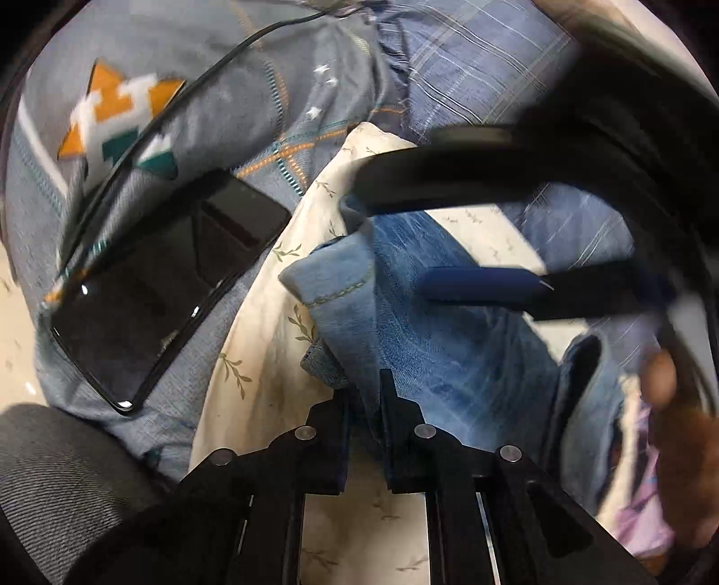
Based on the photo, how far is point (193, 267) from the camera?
0.135 meters

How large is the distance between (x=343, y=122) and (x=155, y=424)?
0.335m

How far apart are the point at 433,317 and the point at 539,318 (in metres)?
0.056

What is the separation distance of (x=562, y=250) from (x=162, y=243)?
554mm

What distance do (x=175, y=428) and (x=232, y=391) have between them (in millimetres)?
35

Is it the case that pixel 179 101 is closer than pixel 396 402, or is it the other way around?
pixel 396 402

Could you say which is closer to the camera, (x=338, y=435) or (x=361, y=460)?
(x=338, y=435)

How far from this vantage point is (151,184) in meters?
0.128

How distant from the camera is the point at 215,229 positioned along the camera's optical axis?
0.151 m

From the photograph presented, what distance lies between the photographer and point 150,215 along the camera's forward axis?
0.133m

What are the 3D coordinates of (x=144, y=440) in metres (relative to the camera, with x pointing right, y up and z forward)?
(-0.097, -0.059, 0.085)

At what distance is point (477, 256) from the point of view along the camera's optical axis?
29.2 cm

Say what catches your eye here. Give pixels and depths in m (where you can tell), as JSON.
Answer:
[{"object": "black phone", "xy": [166, 288], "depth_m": 0.123}, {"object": "striped blue cloth", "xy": [485, 63]}, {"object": "cream leaf-print sheet", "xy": [265, 360], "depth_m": 0.122}, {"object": "grey-blue patterned pillow", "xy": [224, 109], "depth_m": 0.156}, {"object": "blue denim pants", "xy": [432, 324], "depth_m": 0.141}]

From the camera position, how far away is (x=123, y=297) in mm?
108

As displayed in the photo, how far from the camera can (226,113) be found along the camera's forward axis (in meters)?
0.158

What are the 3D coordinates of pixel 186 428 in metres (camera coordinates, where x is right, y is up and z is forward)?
(-0.079, -0.055, 0.099)

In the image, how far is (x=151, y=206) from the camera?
0.133 m
